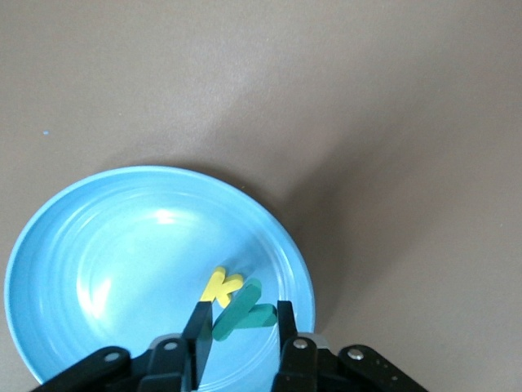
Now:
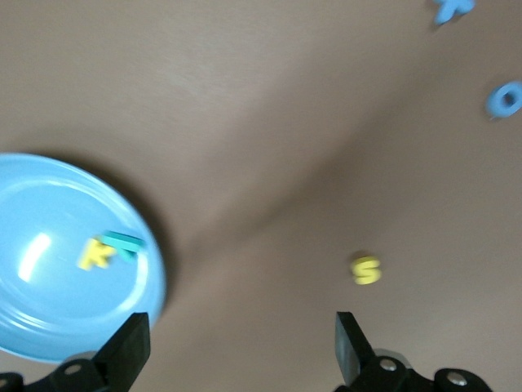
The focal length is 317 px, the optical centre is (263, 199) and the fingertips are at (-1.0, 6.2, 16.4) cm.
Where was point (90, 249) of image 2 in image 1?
[216, 286]
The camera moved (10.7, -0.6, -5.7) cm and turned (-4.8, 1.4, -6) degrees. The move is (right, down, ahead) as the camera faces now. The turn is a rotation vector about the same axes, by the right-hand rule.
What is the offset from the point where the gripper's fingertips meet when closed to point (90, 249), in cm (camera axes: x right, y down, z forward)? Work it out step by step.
In image 1: (216, 286)
Lens distortion: small
With the camera's turn undone = (216, 286) rotated by (4.8, -1.4, 6) degrees = (202, 253)
Disparity in x = 202 - 90 = 112 px
Pixels from centre = 202 - 263 = -61 px
Depth = (focal length * move right - pixels from centre * move ahead) / disparity = (317 * 10.7 - (-61) * (-5.7)) / 112 = (3391.9 - 347.7) / 112 = 3044.2 / 112 = 27.2 cm
Right of the camera = (x - centre x) * depth / focal length = (90 - 263) * 27.2 / 317 = -14.8 cm
Down from the camera = (y - centre y) * depth / focal length = (249 - 199) * 27.2 / 317 = 4.3 cm
Offset = (right, down, depth) - fingertips = (-14.8, 4.3, 27.2) - (-1.0, 6.2, 16.4) = (-13.8, -1.9, 10.8) cm
Between the fingers? no
